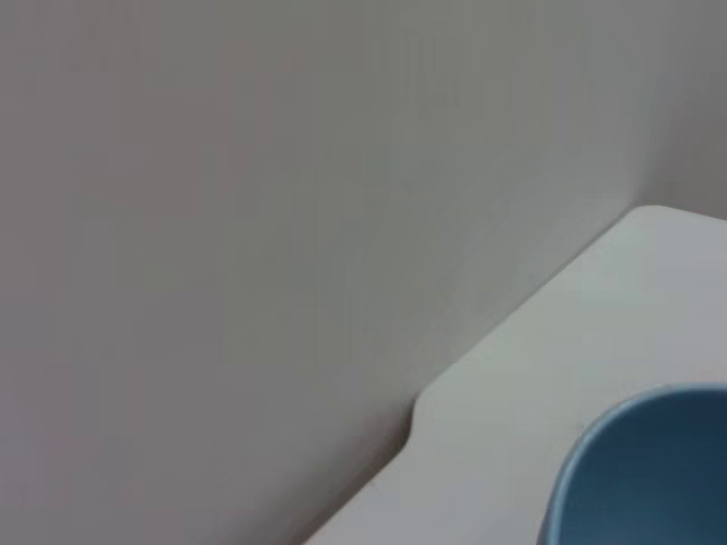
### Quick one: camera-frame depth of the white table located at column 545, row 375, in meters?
The white table located at column 545, row 375 sits about 0.497 m away.

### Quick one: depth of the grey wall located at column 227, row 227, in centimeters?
Approximately 30.2 cm.

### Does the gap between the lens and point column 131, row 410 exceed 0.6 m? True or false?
false

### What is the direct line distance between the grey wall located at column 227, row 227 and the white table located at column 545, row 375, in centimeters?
Approximately 28.9 cm.

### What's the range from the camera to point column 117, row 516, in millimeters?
Point column 117, row 516 sits about 309 mm away.

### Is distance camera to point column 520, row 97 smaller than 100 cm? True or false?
true

